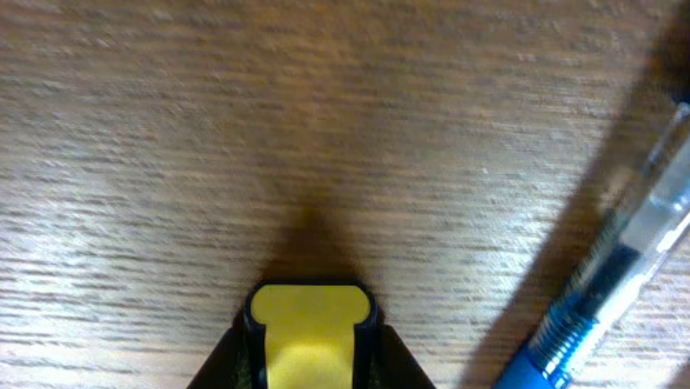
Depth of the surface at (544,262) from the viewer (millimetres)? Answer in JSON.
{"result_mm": 89}
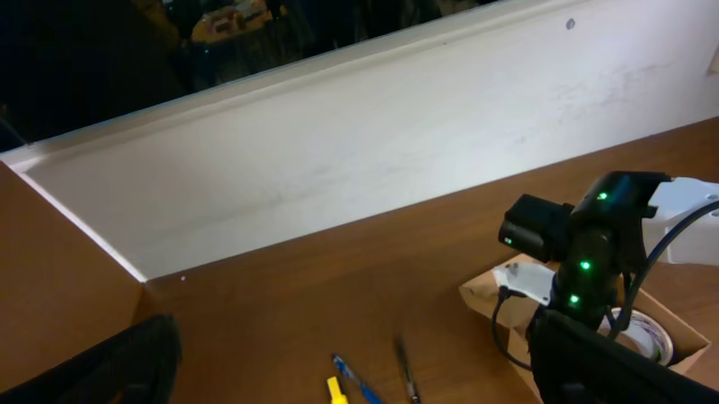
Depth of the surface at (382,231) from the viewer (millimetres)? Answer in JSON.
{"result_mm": 848}
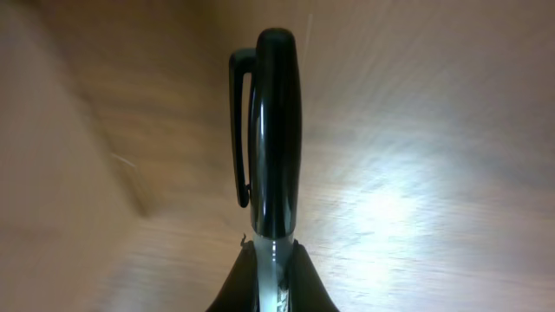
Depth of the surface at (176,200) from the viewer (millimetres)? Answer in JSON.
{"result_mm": 168}
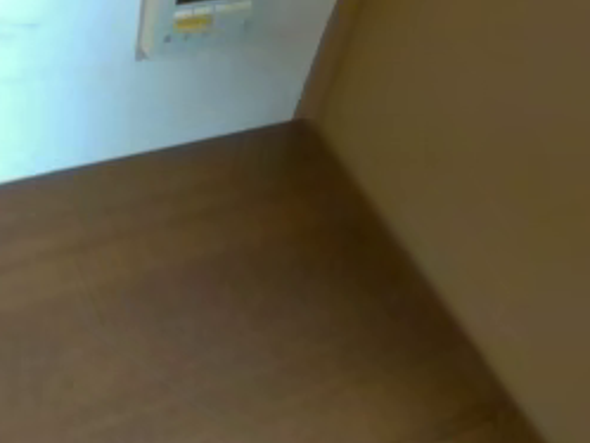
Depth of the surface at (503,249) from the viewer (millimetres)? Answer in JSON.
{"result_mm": 732}
